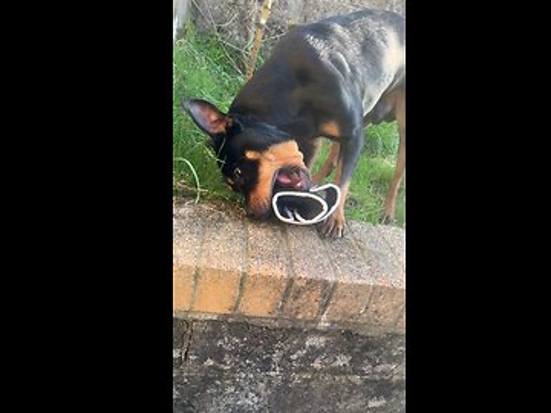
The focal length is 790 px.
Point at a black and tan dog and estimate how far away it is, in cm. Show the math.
Pixel: (312, 109)
Opposite edges: (228, 184), (404, 26)
Size in pixels = √((404 − 228)² + (184 − 26)²) = 237 px
Real size ≈ 41.3 cm
Distance from the camera = focal length × real size ÷ size in pixels = 790 × 41.3 ÷ 237 = 137.7 cm
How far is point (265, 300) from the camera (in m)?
1.32
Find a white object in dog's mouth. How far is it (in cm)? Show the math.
Pixel: (305, 205)
Opposite edges: (274, 210), (339, 199)
Size in pixels = √((339 − 274)² + (210 − 199)²) = 66 px
Real size ≈ 11.2 cm
Distance from the camera = focal length × real size ÷ size in pixels = 790 × 11.2 ÷ 66 = 134.1 cm
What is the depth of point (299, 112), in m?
1.37
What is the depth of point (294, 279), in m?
1.30
